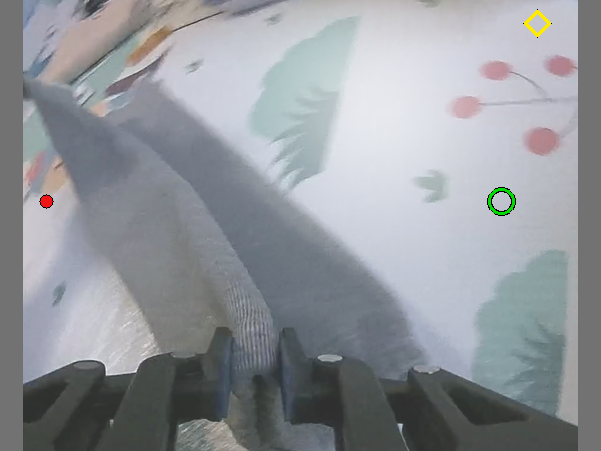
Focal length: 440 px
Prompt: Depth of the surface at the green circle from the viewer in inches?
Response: 10 inches.

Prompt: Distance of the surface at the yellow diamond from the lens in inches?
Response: 12 inches.

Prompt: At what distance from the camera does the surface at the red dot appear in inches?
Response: 21 inches.

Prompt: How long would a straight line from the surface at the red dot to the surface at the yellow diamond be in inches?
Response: 23 inches.

